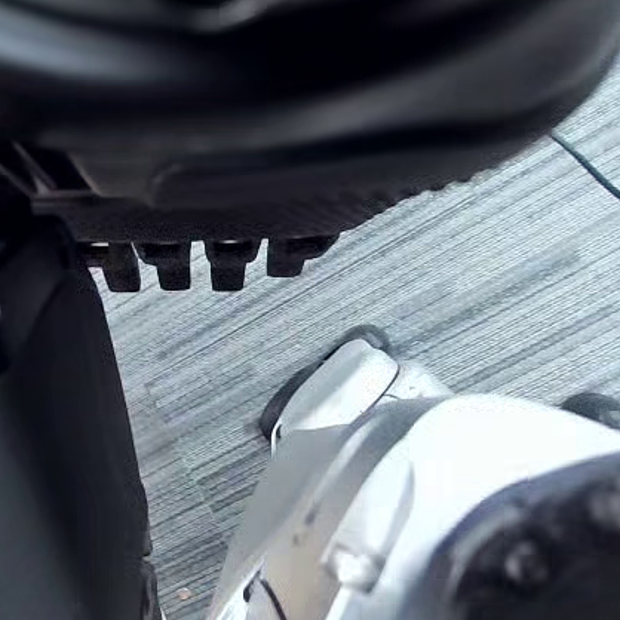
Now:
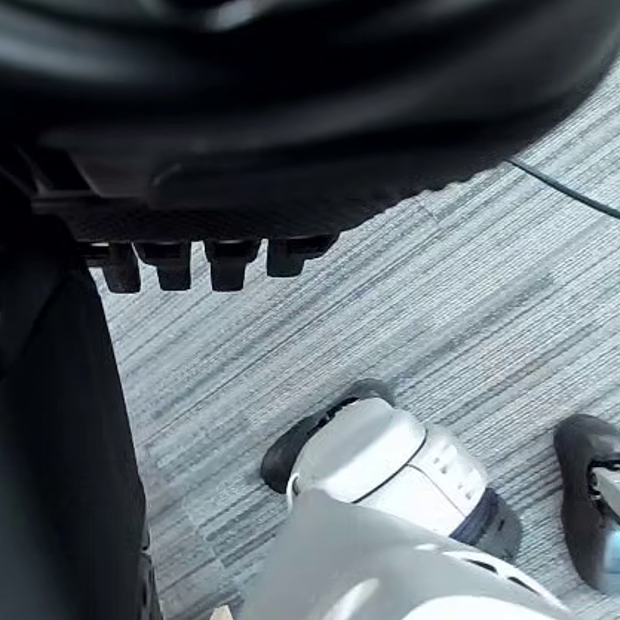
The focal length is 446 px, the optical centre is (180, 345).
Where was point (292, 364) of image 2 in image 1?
[307, 317]
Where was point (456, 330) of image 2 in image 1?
[476, 298]
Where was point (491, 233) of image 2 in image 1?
[524, 205]
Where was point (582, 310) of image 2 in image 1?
[604, 291]
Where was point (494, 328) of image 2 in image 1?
[515, 300]
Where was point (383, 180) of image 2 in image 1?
on the gripper
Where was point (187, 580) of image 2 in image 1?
[172, 522]
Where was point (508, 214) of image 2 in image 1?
[542, 187]
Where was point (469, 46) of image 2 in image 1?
on the gripper
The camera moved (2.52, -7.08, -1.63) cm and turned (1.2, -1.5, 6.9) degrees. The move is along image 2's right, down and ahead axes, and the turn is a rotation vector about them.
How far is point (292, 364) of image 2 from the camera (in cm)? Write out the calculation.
Match in image 1: (307, 317)
Lens distortion: small
Without the rotation = (307, 317) rotated by (-1.2, 1.5, -6.9) degrees = (316, 310)
Shift in y = 310 - 364 = -54 px
Pixels from centre = 310 - 345 = -35 px
Depth = (focal length · move down - pixels from centre · move ahead) / shift = (446 · (-7.08) - (-35) · (-1.63)) / (-54) = (-3157.68 - 57.05) / (-54) = -3214.73 / (-54) = 59.5 cm
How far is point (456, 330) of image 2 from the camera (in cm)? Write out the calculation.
Match in image 1: (476, 298)
Lens distortion: small
Without the rotation = (476, 298) rotated by (-1.2, 1.5, -6.9) degrees = (485, 270)
Shift in y = 270 - 330 = -60 px
Pixels from centre = 270 - 345 = -75 px
Depth = (focal length · move down - pixels from centre · move ahead) / shift = (446 · (-7.08) - (-75) · (-1.63)) / (-60) = (-3157.68 - 122.25) / (-60) = -3279.93 / (-60) = 54.7 cm
